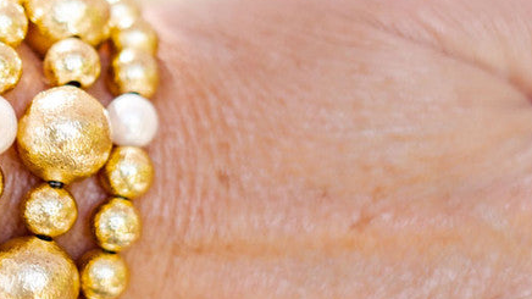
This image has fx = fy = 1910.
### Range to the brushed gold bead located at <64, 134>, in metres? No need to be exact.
0.24 metres.

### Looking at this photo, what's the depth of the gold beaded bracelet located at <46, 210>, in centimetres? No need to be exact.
24 centimetres.

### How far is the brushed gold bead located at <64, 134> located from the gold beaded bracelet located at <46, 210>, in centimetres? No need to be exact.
1 centimetre.

